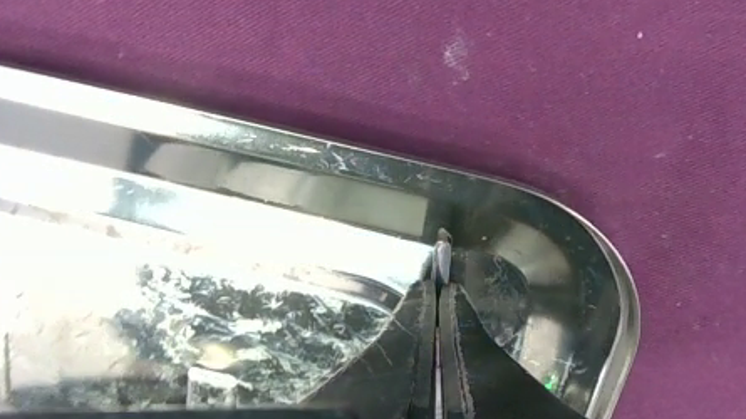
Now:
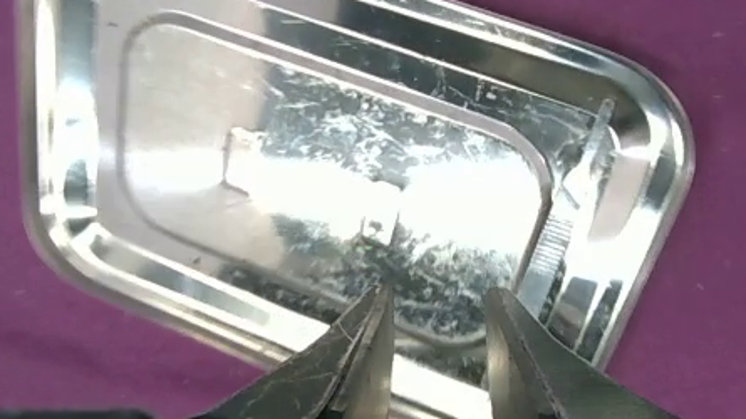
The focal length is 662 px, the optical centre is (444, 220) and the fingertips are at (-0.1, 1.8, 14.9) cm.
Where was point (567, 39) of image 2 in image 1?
[447, 168]
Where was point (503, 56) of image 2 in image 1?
[357, 194]
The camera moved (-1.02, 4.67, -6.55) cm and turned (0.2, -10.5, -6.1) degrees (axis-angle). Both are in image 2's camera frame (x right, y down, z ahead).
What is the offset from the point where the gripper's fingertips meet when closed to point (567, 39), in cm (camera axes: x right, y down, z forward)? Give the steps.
In image 1: (447, 168)
Lens distortion: small
Without the rotation = (447, 168) rotated by (-0.2, 10.5, 6.1) degrees = (575, 177)
Parallax in y = 177 - 39 = 138 px
Pixels from centre = 177 - 220 = -43 px
Depth = (focal length · move down - pixels from centre · move ahead) / parallax = (662 · 4.67 - (-43) · (-6.55)) / 138 = (3091.54 - 281.65) / 138 = 2809.89 / 138 = 20.4 cm
Right of the camera = (x - centre x) · depth / focal length = (567 - 444) · 20.4 / 662 = 3.8 cm
Down from the camera = (y - centre y) · depth / focal length = (39 - 220) · 20.4 / 662 = -5.6 cm
Offset = (right, down, depth) - fingertips = (3.8, -5.6, 20.4) - (-0.1, 1.8, 14.9) = (3.9, -7.4, 5.5) cm
Would closing now pinch that exact spot? no
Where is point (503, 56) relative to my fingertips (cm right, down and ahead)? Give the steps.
In image 1: (357, 194)
Lens distortion: small
Without the rotation = (357, 194) rotated by (-0.2, 10.5, 6.1) degrees = (482, 194)
Parallax in y = 194 - 56 = 138 px
Pixels from centre = 194 - 220 = -26 px
Depth = (focal length · move down - pixels from centre · move ahead) / parallax = (662 · 4.67 - (-26) · (-6.55)) / 138 = (3091.54 - 170.3) / 138 = 2921.24 / 138 = 21.2 cm
Right of the camera = (x - centre x) · depth / focal length = (503 - 444) · 21.2 / 662 = 1.9 cm
Down from the camera = (y - centre y) · depth / focal length = (56 - 220) · 21.2 / 662 = -5.3 cm
Offset = (right, down, depth) - fingertips = (1.9, -5.3, 21.2) - (-0.1, 1.8, 14.9) = (2.0, -7.1, 6.3) cm
Would closing now pinch that exact spot? no
